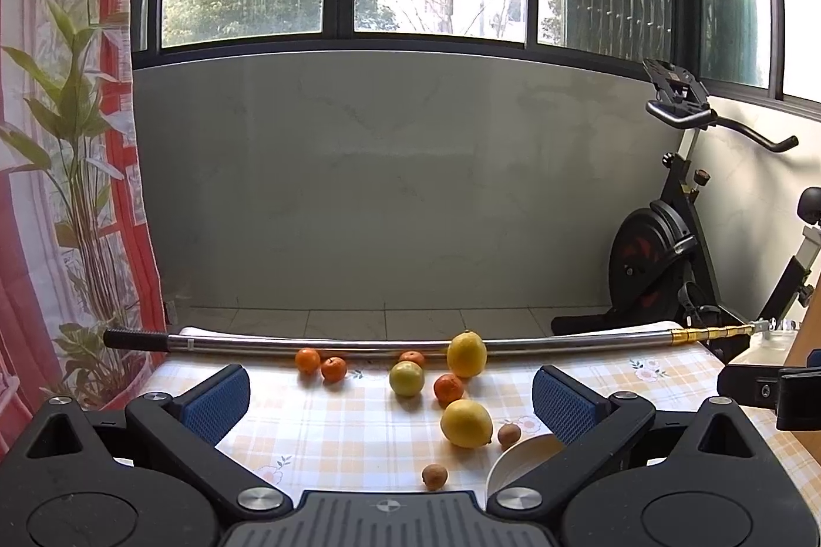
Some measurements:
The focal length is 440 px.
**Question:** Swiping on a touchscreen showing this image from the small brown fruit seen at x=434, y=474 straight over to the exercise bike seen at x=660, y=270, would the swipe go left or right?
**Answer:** right

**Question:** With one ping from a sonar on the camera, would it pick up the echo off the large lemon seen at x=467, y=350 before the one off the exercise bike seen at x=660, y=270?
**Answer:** yes

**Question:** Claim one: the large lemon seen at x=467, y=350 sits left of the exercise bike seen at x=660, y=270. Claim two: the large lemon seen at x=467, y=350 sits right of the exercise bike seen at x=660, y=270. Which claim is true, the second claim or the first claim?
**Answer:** the first claim

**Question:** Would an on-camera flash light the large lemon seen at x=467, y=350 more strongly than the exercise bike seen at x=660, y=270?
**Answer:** yes

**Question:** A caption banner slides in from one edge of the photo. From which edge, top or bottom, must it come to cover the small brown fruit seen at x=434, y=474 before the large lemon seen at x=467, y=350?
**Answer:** bottom

